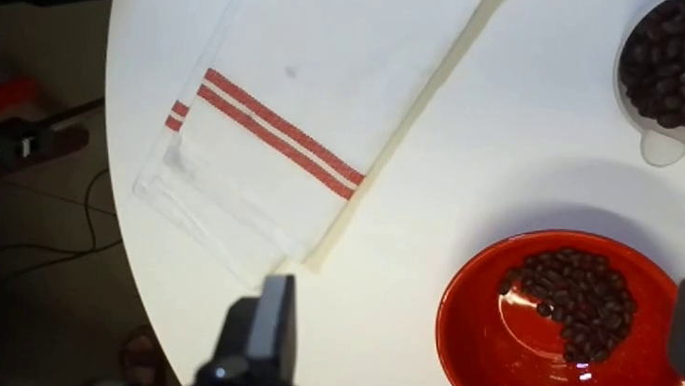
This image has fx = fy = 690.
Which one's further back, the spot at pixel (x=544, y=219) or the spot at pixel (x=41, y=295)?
the spot at pixel (x=41, y=295)
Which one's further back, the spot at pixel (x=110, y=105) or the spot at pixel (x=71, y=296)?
the spot at pixel (x=71, y=296)
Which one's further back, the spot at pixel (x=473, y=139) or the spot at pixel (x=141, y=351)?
the spot at pixel (x=141, y=351)
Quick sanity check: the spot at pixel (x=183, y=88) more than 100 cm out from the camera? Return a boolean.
false
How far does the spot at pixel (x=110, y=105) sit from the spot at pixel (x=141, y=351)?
roughly 141.1 cm
